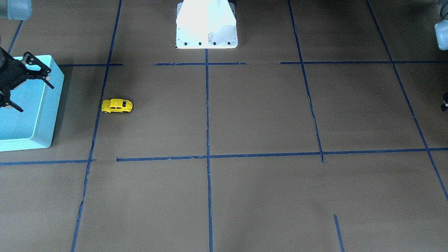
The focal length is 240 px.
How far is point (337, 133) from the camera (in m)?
0.891
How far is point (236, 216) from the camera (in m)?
0.756
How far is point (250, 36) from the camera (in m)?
1.066
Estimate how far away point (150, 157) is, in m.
0.821
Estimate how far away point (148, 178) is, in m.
0.794
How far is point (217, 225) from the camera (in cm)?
74.6
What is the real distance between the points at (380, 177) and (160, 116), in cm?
79.9
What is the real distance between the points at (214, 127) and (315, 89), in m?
0.435
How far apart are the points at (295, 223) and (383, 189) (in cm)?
32.9
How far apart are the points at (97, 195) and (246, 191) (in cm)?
47.4
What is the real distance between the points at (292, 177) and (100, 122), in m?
0.699
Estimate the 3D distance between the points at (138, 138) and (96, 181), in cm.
19.1
